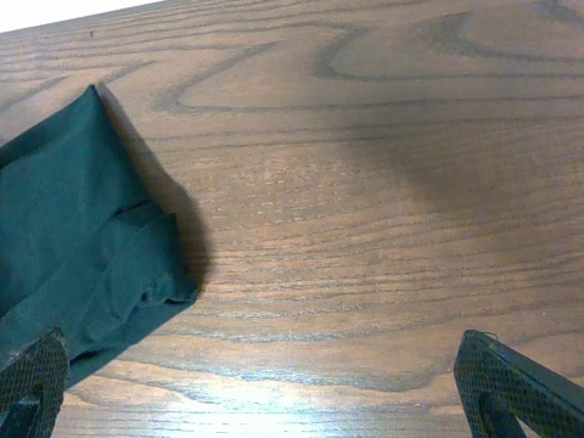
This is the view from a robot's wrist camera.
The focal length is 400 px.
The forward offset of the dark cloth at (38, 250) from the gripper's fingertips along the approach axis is 8.1 inches.
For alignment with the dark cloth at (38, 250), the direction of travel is left.
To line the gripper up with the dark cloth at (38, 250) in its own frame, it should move 7.2 inches left and 3.4 inches down.
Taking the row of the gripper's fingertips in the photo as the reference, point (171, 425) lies below it.
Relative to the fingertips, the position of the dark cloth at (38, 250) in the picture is higher.
